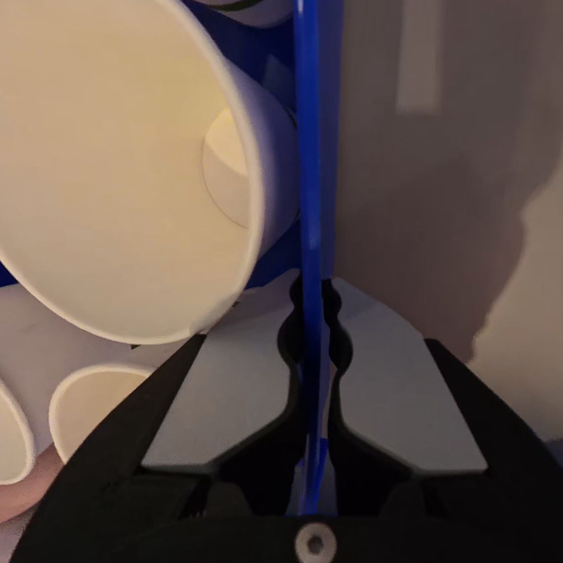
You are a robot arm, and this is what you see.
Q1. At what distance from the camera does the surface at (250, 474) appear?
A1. Around 2.6 inches.

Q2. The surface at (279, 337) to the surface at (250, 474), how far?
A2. 1.4 inches or so.

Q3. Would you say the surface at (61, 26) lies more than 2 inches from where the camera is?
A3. Yes.

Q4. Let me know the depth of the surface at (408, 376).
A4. Approximately 3.1 inches.

